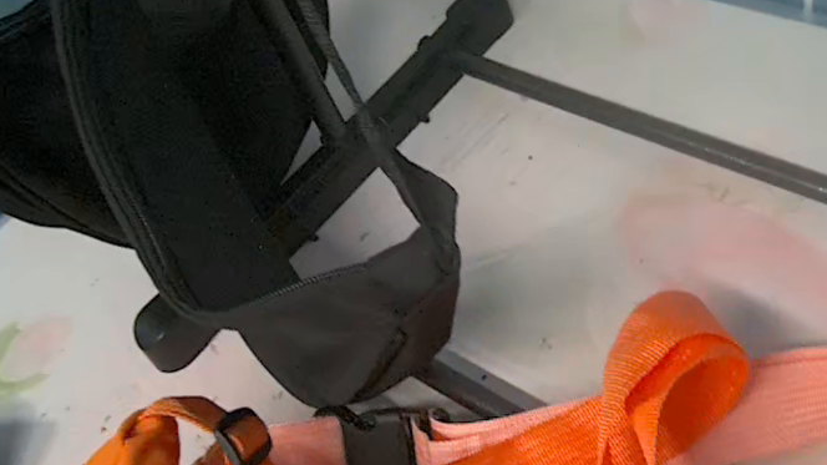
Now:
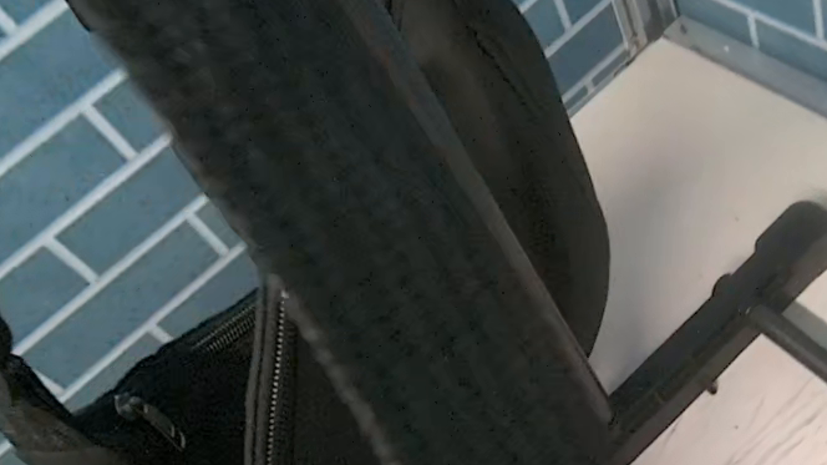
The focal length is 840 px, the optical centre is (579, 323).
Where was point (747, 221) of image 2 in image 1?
[440, 6]
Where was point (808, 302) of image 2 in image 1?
[493, 56]
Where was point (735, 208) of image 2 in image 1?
[431, 6]
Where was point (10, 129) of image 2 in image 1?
out of view
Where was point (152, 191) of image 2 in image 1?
out of view
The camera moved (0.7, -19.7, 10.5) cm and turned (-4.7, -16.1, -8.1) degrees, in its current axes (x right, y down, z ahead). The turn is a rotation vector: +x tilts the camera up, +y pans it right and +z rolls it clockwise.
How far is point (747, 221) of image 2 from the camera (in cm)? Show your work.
Match in image 1: (440, 6)
Lens distortion: small, but non-square pixels can throw off triangulation
Depth by eye ≈ 47.2 cm
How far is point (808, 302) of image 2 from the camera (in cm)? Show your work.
Match in image 1: (493, 56)
Lens distortion: small, but non-square pixels can throw off triangulation
Depth by eye ≈ 43.2 cm
